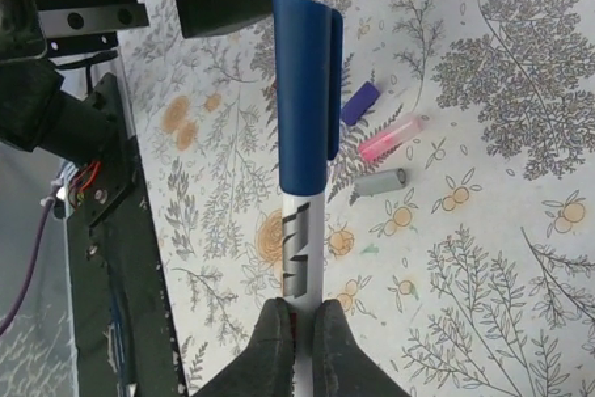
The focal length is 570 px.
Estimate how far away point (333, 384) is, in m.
0.089
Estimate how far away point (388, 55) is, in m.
0.381
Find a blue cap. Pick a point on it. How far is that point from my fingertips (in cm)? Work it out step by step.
Where the fingertips would meet: at (305, 310), depth ≈ 14.9 cm
Blue cap: at (308, 25), depth ≈ 11.1 cm
Forward = object depth − fingertip depth = 11.1 − 14.9 = -3.8 cm
Right of the fingertips ≈ 0.1 cm
Down from the fingertips ≈ -6.1 cm
Straight-line distance = √(forward² + right² + down²) = √((-3.8)² + 0.1² + (-6.1)²) = 7.2 cm
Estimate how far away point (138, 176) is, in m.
0.545
